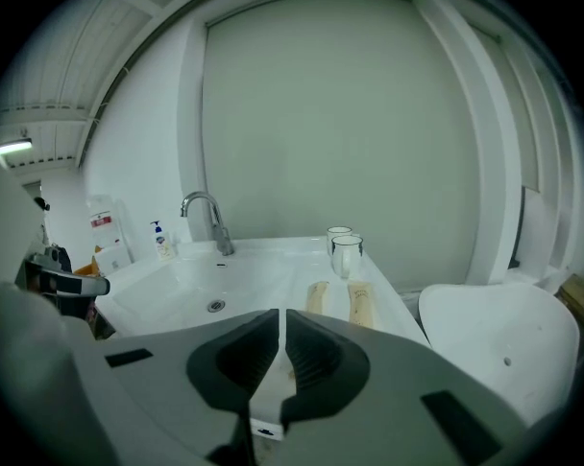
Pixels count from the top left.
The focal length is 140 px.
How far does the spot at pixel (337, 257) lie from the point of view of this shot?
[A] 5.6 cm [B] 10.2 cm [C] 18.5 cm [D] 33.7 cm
[D] 33.7 cm
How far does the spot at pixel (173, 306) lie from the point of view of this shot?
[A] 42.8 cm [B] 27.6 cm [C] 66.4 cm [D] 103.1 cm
[A] 42.8 cm
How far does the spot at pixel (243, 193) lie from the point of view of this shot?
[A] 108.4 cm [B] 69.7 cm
[B] 69.7 cm
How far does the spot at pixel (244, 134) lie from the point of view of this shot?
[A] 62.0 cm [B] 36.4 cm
[A] 62.0 cm
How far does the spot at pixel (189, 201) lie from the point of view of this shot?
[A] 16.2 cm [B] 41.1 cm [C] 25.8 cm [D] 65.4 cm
[B] 41.1 cm
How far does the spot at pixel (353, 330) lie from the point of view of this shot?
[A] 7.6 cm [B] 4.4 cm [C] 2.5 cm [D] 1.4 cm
[A] 7.6 cm
